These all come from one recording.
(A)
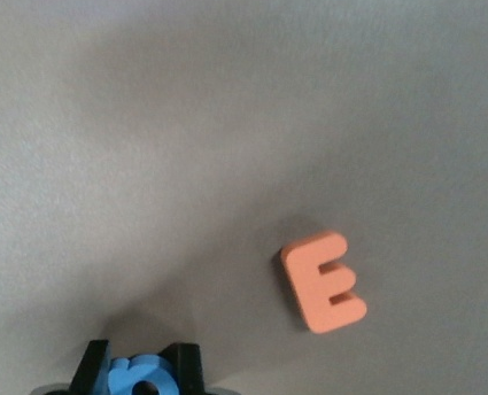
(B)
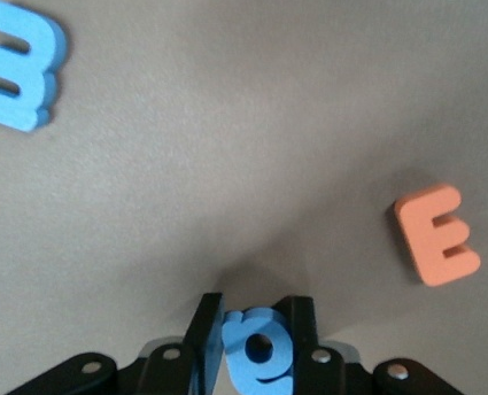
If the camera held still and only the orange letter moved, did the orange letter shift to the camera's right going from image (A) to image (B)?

Yes.

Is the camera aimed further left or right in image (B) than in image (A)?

Left.

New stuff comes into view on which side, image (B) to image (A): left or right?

Right.

